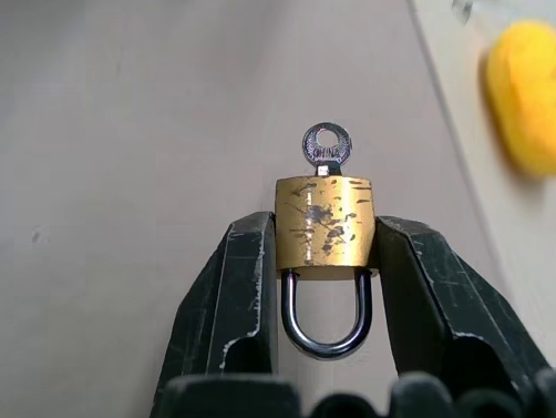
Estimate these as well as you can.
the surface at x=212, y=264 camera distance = 7.8 centimetres
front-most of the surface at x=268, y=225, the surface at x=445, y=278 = the surface at x=445, y=278
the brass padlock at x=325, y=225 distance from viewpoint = 9.6 centimetres
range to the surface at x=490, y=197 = 22.7 centimetres
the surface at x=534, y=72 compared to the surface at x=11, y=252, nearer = the surface at x=11, y=252
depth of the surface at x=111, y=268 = 11.3 centimetres
